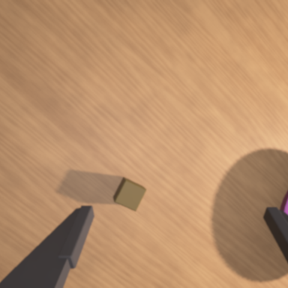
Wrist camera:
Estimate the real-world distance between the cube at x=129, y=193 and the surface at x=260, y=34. 11.4 inches
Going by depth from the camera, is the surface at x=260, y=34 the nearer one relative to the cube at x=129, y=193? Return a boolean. false
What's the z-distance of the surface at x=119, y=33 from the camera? 9.9 inches
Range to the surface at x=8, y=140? 8.9 inches
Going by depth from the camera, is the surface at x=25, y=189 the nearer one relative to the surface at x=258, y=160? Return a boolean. true
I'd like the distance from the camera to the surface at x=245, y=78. 11.1 inches
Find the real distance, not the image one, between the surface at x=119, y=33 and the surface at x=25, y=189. 8.0 inches
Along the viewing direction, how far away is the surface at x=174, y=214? 10.2 inches
